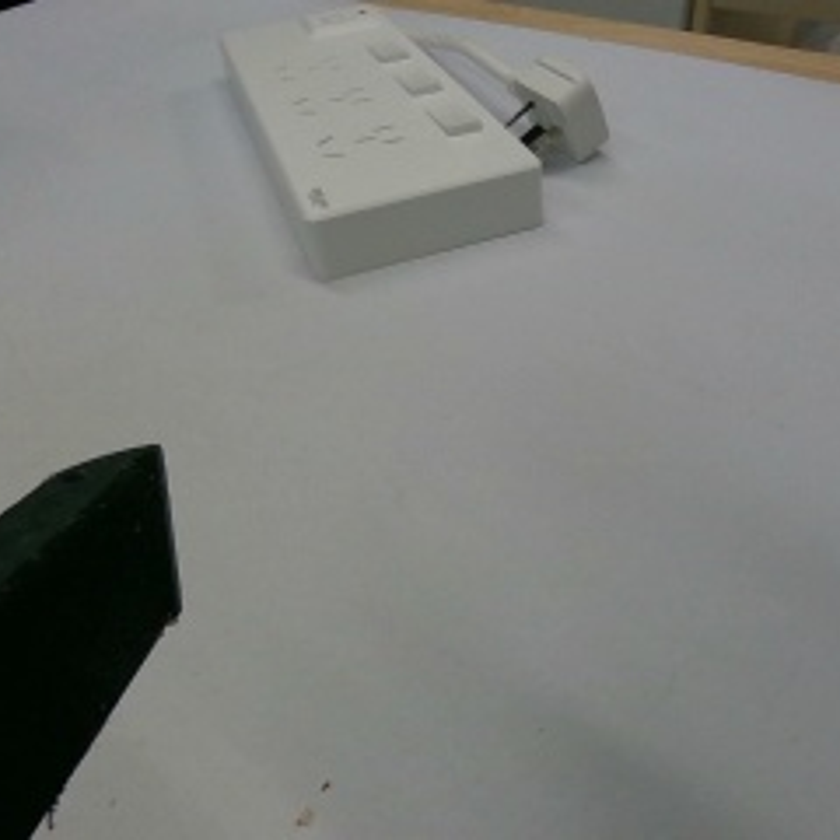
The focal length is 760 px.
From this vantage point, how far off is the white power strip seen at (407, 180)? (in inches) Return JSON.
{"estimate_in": 10.2}
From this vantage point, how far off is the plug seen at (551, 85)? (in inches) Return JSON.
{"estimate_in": 11.5}
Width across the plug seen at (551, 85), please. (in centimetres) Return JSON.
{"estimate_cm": 2.5}
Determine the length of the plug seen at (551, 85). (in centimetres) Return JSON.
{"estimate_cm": 4.0}
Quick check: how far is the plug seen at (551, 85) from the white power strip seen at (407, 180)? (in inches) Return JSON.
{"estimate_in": 3.1}
